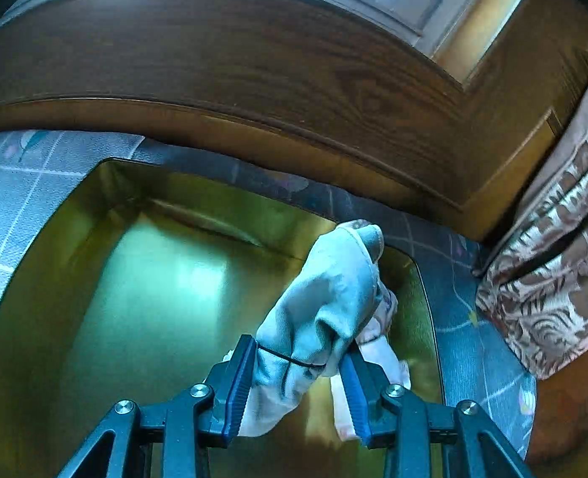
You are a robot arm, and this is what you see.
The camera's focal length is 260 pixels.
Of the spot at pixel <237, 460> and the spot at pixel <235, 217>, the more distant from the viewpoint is the spot at pixel <235, 217>.
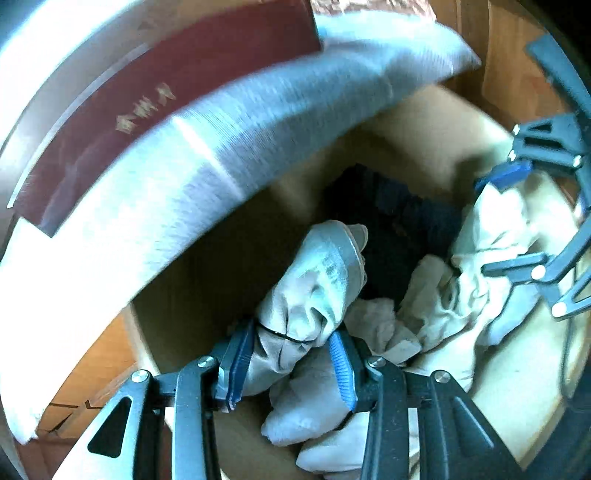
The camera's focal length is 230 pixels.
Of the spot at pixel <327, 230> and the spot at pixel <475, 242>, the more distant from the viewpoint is the spot at pixel <475, 242>.
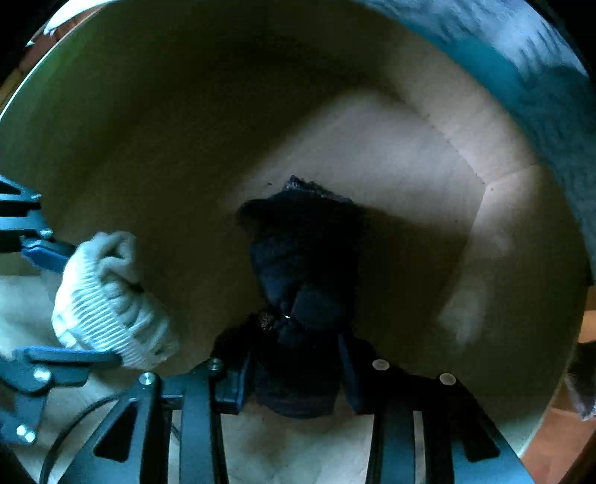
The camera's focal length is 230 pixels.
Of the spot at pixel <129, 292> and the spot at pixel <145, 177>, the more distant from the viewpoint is the spot at pixel <145, 177>.
